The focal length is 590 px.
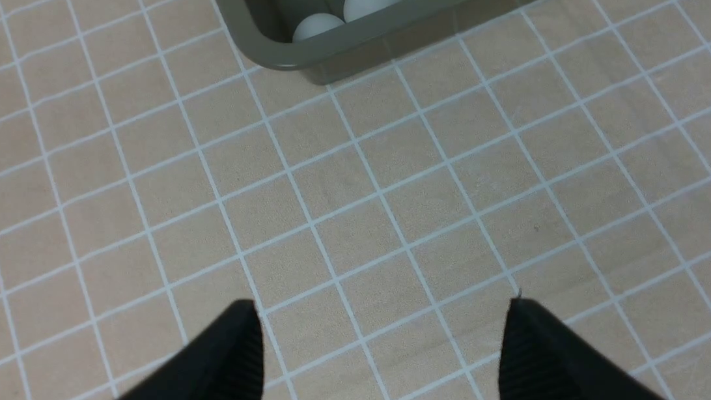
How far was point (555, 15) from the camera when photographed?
1.306ft

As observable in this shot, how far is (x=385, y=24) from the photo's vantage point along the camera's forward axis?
0.303 m

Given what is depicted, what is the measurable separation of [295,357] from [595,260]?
0.607ft

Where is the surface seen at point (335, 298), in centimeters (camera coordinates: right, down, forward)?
(-1.2, 5.9, 35.1)

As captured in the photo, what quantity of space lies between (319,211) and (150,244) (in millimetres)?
107

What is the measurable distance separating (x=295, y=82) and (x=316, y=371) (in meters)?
0.188

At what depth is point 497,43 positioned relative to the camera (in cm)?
39.5

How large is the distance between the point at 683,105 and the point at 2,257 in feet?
1.443

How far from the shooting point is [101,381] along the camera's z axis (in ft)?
1.136

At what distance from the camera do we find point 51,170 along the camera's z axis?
0.390 m

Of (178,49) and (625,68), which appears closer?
(625,68)

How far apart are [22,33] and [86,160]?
11.5 centimetres

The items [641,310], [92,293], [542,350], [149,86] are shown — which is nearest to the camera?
[542,350]

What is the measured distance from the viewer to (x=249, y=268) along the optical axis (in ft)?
1.183

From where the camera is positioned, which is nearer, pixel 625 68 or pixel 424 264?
pixel 424 264

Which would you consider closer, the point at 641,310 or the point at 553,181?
the point at 641,310

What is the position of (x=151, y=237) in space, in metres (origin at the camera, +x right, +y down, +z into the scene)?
(-0.127, 0.023, 0.371)

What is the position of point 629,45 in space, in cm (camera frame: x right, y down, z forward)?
(18.2, -10.3, 38.7)

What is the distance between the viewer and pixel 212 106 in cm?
39.6

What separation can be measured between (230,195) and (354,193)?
0.079 metres

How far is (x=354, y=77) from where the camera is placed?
15.55 inches

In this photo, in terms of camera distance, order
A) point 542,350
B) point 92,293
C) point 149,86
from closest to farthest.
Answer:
point 542,350
point 92,293
point 149,86

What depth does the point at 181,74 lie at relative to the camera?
405 mm
